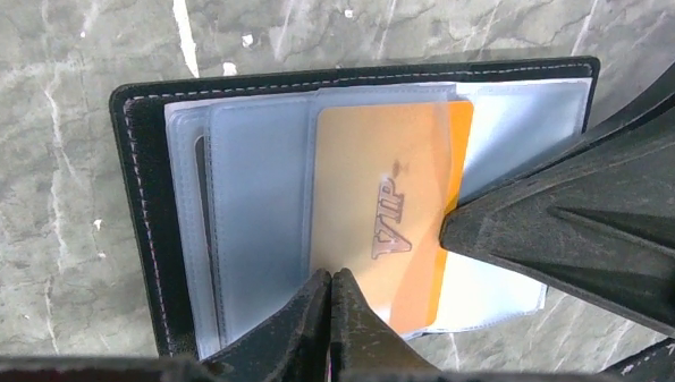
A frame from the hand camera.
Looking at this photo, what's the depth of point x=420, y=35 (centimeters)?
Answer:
14.7
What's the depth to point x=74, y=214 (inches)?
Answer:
4.9
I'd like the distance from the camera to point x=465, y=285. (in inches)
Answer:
7.3
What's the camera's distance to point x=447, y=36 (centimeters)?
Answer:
15.1
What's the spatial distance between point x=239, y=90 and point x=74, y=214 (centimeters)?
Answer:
5.3
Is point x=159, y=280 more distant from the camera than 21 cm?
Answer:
no
